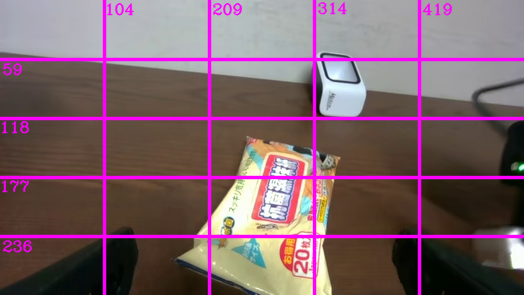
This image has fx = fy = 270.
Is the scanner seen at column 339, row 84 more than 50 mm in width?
Yes
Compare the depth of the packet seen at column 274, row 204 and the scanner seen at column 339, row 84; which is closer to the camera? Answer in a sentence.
Weighing the packet seen at column 274, row 204 against the scanner seen at column 339, row 84 for camera distance, the nearer is the packet.
